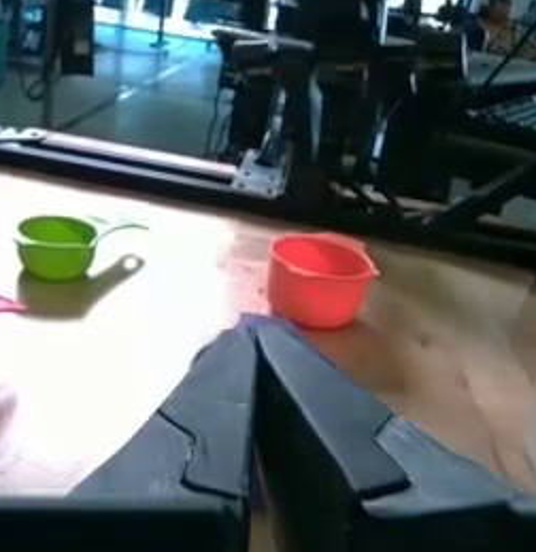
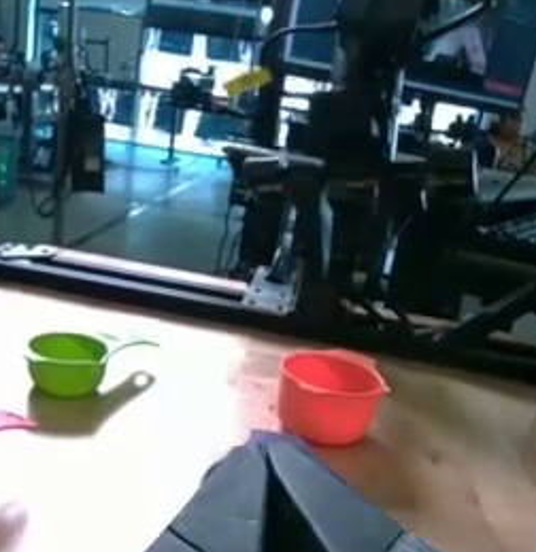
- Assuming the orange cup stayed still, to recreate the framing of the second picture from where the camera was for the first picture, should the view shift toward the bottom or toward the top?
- toward the top
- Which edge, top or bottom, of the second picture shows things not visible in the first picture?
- top
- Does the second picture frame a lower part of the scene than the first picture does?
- no
